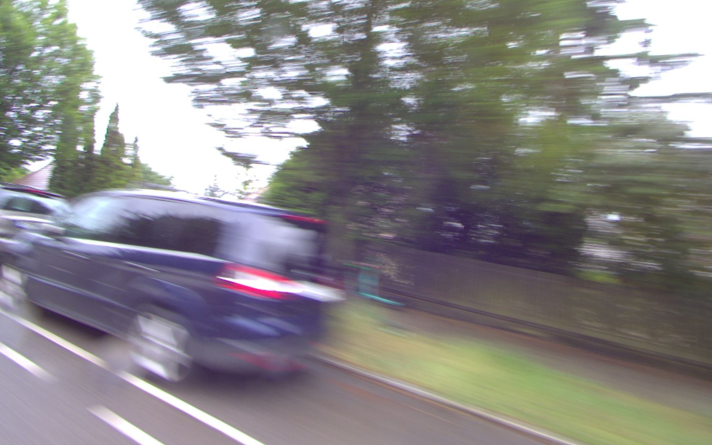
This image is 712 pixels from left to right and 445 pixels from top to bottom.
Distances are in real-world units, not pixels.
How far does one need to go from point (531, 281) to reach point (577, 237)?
4.86ft

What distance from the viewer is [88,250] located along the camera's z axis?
4385mm

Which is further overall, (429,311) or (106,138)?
(106,138)

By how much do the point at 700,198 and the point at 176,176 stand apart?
27668mm

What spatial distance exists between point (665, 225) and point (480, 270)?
11.0 feet

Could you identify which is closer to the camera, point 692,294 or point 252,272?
point 252,272

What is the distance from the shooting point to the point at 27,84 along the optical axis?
1229 cm

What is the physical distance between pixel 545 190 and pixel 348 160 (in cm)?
362

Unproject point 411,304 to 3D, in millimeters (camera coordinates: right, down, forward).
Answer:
(1276, 1805, 9493)

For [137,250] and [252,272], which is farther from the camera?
[137,250]

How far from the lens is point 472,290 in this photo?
1018 cm

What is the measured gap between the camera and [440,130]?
5440mm

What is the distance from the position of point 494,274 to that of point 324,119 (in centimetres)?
504

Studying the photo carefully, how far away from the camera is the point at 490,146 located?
8193mm

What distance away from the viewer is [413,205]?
11473 mm

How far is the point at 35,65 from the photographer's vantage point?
13101 mm

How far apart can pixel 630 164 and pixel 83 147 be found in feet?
57.5

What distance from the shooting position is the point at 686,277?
23.1ft

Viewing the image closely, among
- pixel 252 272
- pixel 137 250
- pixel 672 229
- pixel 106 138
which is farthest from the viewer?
pixel 106 138

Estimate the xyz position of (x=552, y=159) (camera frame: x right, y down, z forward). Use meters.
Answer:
(3.89, -1.20, 8.15)

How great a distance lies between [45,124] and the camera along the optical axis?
13.6 meters

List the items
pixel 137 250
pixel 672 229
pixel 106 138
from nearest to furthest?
pixel 137 250, pixel 672 229, pixel 106 138

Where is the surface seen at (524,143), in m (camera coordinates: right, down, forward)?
(3.20, -1.44, 7.84)
